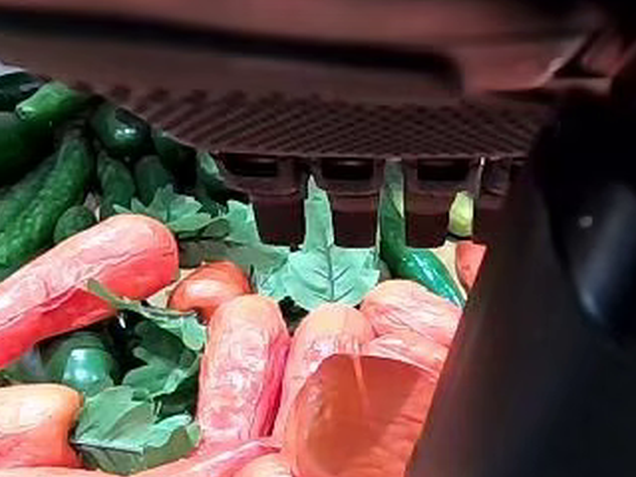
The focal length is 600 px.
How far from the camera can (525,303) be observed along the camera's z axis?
0.183 feet

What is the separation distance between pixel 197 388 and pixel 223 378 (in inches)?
0.67

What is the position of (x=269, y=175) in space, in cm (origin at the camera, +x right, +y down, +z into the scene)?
(-1.0, -1.3, 13.5)

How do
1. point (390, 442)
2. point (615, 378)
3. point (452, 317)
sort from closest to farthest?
1. point (615, 378)
2. point (390, 442)
3. point (452, 317)

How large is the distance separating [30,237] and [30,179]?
0.080m

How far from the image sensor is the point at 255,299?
0.941ft

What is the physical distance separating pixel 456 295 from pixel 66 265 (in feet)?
0.592

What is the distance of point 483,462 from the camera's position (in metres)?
0.060

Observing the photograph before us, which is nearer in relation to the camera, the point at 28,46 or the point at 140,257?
the point at 28,46

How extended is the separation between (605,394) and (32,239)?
0.423 m

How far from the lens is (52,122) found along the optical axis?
1.625 ft

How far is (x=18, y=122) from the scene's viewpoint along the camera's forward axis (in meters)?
0.487

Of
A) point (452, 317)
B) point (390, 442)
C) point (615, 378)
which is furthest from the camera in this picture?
point (452, 317)

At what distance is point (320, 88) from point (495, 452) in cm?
4.1

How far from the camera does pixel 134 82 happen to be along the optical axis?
0.222 ft

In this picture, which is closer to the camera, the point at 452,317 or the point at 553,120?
the point at 553,120

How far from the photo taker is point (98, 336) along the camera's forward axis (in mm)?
281

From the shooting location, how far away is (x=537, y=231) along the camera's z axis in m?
0.055

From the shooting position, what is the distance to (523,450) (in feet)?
0.183

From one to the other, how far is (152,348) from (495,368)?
237 mm

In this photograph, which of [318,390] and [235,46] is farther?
[318,390]

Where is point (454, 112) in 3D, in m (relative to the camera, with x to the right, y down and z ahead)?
(0.016, -0.015, 0.071)

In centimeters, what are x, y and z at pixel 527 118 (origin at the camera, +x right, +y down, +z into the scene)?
(2.4, -1.4, 6.8)
